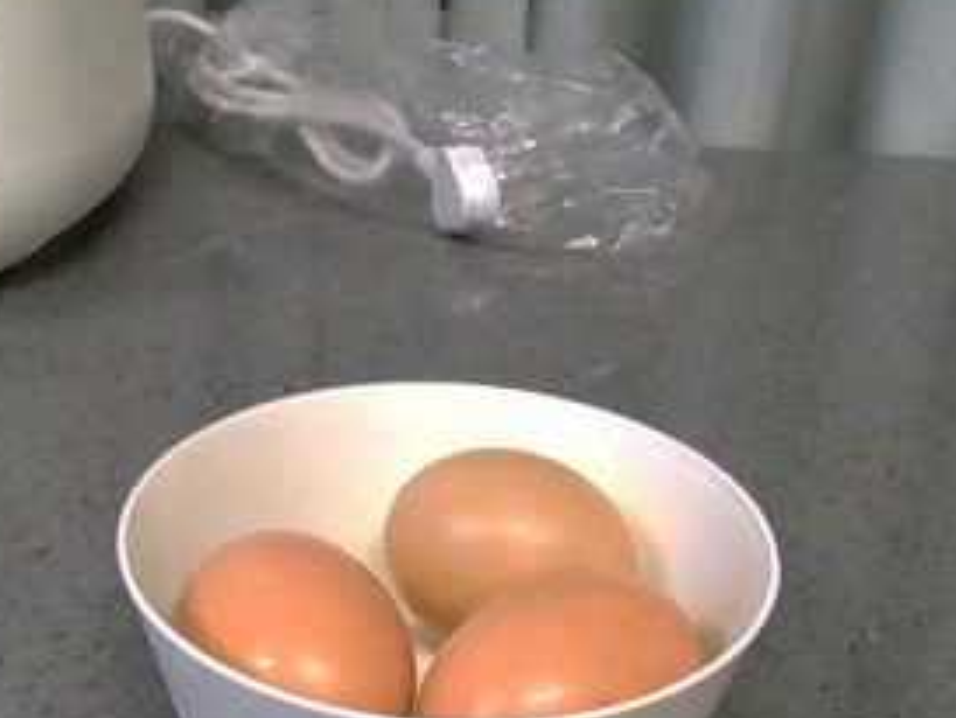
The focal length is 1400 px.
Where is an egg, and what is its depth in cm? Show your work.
Pixel: (281, 604)
Opposite edges: (195, 568), (413, 662)
Apparent size = sqrt((413 - 195)^2 + (662 - 568)^2) = 237 px
True size: about 4.3 cm
Depth = focal length * true size / apparent size = 1400 * 4.3 / 237 = 25.4 cm
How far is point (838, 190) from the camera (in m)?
0.594
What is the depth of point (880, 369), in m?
0.432
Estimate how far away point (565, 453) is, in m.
0.291
